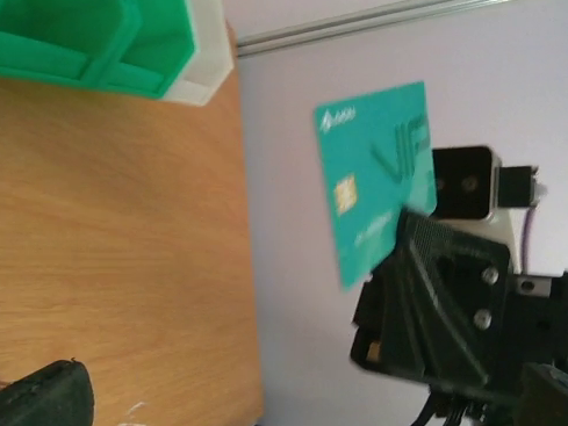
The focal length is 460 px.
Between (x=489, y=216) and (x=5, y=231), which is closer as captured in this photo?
(x=489, y=216)

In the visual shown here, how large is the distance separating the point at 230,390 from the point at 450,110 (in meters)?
0.59

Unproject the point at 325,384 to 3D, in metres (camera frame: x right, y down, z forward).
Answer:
(0.072, 0.293, 0.760)

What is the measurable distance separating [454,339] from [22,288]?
0.28 m

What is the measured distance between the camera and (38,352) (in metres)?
0.31

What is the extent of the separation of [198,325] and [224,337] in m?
0.08

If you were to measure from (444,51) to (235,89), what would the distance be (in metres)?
0.39

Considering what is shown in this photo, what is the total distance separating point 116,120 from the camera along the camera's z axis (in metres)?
0.45

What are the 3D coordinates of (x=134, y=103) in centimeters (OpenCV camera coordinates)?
(-15.8, -11.5, 49.0)

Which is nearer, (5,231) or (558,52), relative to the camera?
(5,231)

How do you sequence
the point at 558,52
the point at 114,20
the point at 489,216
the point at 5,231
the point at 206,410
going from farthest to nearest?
the point at 558,52 > the point at 206,410 > the point at 114,20 > the point at 5,231 > the point at 489,216

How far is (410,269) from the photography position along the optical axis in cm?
16.6

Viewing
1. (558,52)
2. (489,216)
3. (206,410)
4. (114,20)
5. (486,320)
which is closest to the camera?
(486,320)

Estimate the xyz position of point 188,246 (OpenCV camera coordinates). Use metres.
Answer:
(-0.117, 0.042, 0.563)

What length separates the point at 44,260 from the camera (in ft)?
1.09

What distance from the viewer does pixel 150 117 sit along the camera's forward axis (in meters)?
0.52

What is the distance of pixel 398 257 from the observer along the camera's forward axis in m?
0.17

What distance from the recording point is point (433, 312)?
17.3 centimetres

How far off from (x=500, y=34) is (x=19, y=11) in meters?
0.76

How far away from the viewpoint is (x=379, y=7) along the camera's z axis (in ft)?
2.78

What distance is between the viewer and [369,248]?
14.7 cm

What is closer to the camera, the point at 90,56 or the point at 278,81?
the point at 90,56

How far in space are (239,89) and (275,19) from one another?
0.15m
